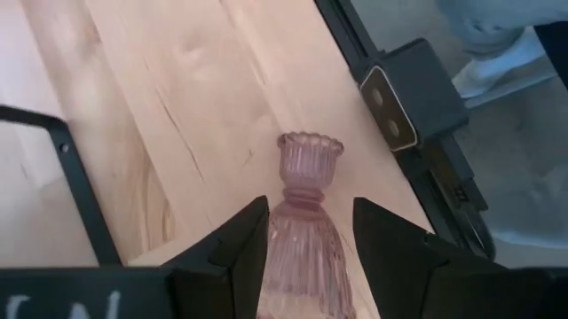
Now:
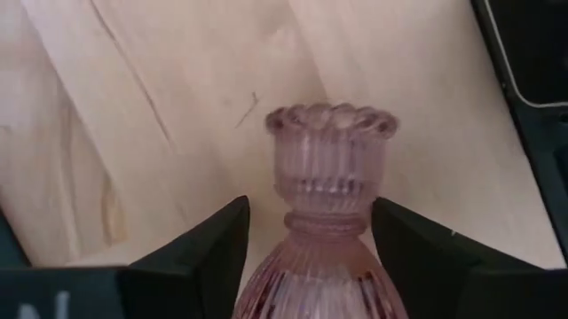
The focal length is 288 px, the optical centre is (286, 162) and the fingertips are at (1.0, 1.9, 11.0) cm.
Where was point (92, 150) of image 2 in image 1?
[161, 187]
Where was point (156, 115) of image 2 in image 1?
[196, 165]
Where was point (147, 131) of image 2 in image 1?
[192, 176]
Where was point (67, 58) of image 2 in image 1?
[151, 137]
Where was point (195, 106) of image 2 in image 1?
[218, 162]
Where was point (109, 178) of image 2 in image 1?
[168, 201]
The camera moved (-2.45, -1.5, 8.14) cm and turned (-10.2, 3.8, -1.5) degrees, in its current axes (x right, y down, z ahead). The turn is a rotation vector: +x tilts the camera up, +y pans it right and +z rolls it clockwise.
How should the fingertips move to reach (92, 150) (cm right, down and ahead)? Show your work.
In image 1: (161, 187)
Lens distortion: small
Corrected for the turn = (161, 187) rotated by (10.2, -3.8, 1.5) degrees = (137, 132)
Shift in x = 137 − 92 = 45 px
Pixels from centre = 137 − 286 = -149 px
Depth = (focal length × move right − pixels from centre × move ahead) ÷ shift = (288 × (-2.45) − (-149) × 8.14) ÷ 45 = (-705.6 − (-1212.86)) ÷ 45 = 507.26 ÷ 45 = 11.3 cm
Right of the camera = (x − centre x) × depth ÷ focal length = (92 − 286) × 11.3 ÷ 288 = -7.6 cm
Down from the camera = (y − centre y) × depth ÷ focal length = (150 − 162) × 11.3 ÷ 288 = -0.5 cm
Offset = (right, down, depth) − fingertips = (-7.6, -0.5, 11.3) − (1.0, 1.9, 11.0) = (-8.6, -2.4, 0.3) cm
Would closing now pinch that exact spot? no
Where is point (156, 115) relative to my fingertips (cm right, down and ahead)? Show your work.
In image 1: (196, 165)
Lens distortion: small
Corrected for the turn = (196, 165) rotated by (10.2, -3.8, 1.5) degrees = (174, 110)
Shift in x = 174 − 156 = 18 px
Pixels from centre = 174 − 286 = -112 px
Depth = (focal length × move right − pixels from centre × move ahead) ÷ shift = (288 × (-2.45) − (-112) × 8.14) ÷ 18 = (-705.6 − (-911.68)) ÷ 18 = 206.08 ÷ 18 = 11.4 cm
Right of the camera = (x − centre x) × depth ÷ focal length = (156 − 286) × 11.4 ÷ 288 = -5.1 cm
Down from the camera = (y − centre y) × depth ÷ focal length = (115 − 162) × 11.4 ÷ 288 = -1.9 cm
Offset = (right, down, depth) − fingertips = (-5.1, -1.9, 11.4) − (1.0, 1.9, 11.0) = (-6.1, -3.8, 0.4) cm
Would closing now pinch that exact spot? no
